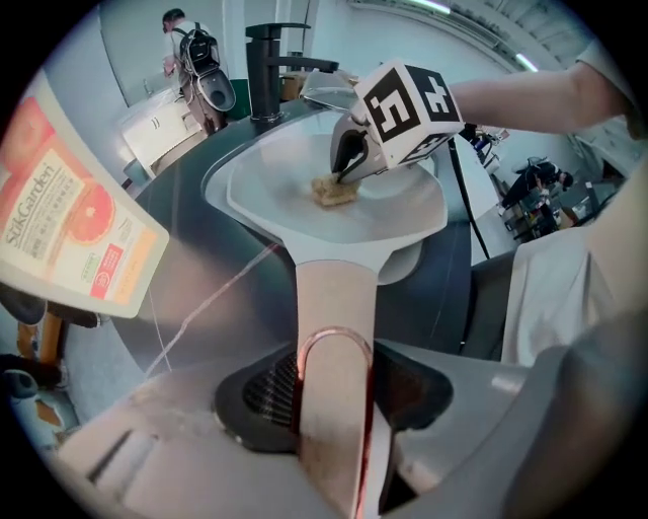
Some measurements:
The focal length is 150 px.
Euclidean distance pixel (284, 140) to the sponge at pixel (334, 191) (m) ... 0.13
